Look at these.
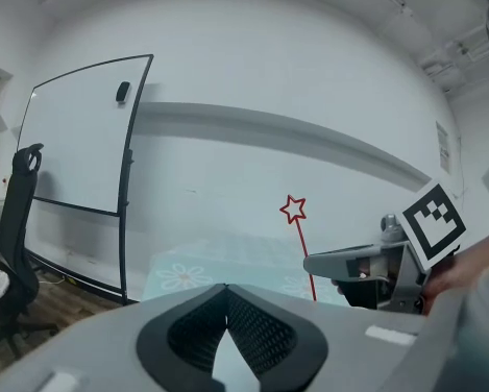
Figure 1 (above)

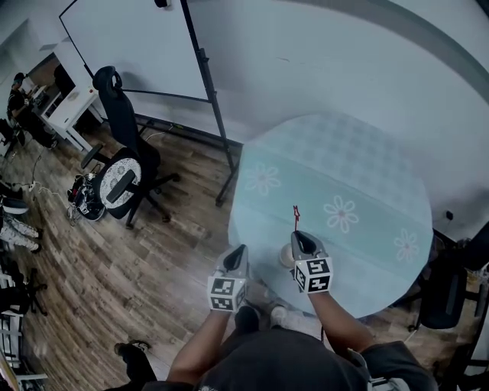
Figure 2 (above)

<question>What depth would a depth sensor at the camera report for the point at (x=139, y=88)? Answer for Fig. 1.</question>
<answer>25 in</answer>
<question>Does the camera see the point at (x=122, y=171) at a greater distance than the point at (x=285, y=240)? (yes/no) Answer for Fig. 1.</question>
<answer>No</answer>
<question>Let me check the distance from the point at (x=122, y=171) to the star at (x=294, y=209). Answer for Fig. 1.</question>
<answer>41 in</answer>
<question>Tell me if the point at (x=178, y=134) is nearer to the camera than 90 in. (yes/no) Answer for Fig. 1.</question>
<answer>Yes</answer>
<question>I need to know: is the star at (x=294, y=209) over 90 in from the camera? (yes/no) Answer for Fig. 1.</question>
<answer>No</answer>
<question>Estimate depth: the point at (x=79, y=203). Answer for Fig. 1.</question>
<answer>23 in</answer>
